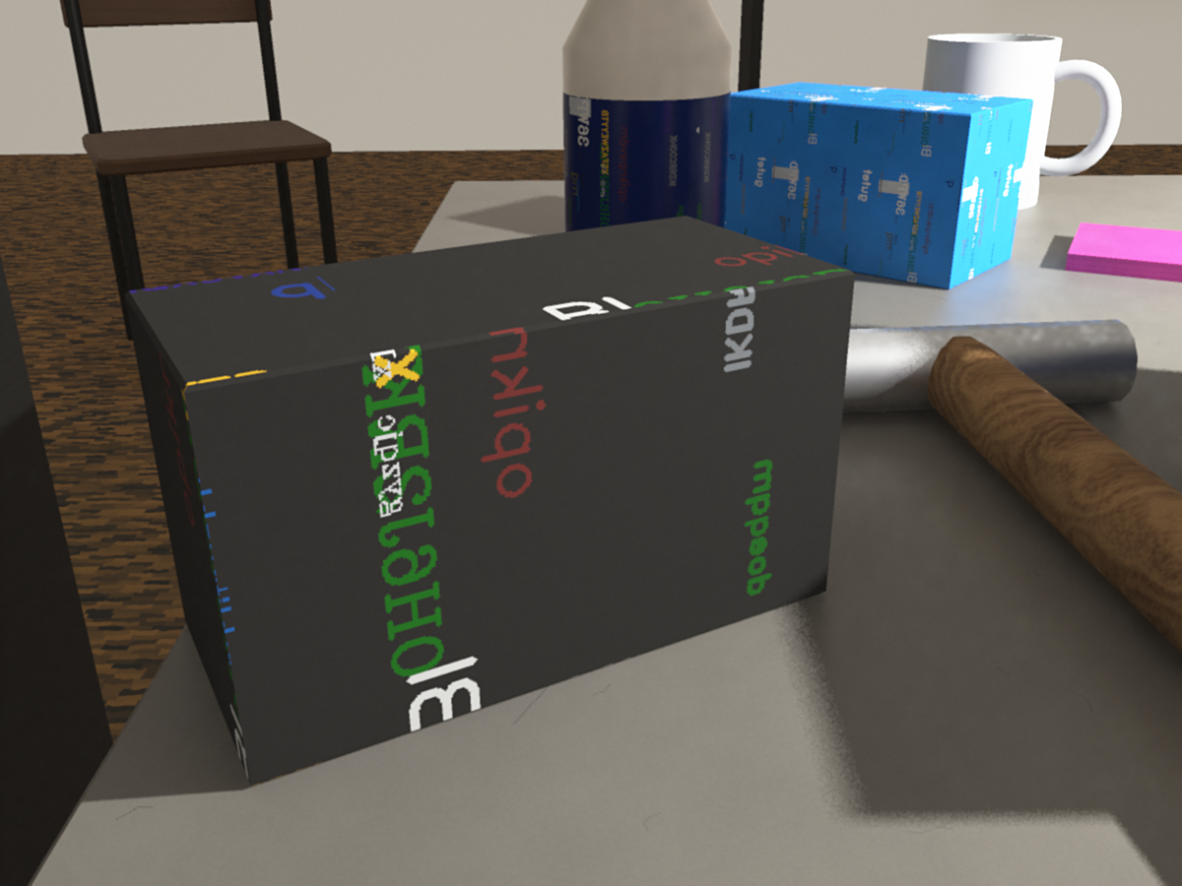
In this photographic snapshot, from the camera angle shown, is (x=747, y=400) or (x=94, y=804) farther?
(x=747, y=400)

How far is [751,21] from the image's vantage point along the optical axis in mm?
3105

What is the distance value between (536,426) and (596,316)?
22mm

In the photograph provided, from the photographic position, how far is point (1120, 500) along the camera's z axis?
9.61 inches

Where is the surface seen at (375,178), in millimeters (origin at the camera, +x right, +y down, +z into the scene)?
(-850, -1045, 4333)

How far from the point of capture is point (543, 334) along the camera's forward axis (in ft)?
0.627

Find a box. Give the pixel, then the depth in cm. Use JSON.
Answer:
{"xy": [486, 468], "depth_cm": 19.5}

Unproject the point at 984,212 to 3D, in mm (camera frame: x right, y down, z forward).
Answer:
(174, -102, 486)

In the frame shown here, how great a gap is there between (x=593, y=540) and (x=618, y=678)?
0.031 m

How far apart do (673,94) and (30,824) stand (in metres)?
0.718

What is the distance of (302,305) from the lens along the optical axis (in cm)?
20.2

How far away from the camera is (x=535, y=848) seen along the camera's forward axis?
0.181 m

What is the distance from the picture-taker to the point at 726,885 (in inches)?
6.84

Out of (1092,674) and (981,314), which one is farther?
(981,314)

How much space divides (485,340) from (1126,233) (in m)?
0.459

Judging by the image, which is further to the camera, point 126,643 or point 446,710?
point 126,643

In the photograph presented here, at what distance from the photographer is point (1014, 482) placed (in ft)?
0.941

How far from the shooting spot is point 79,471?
186.8 centimetres
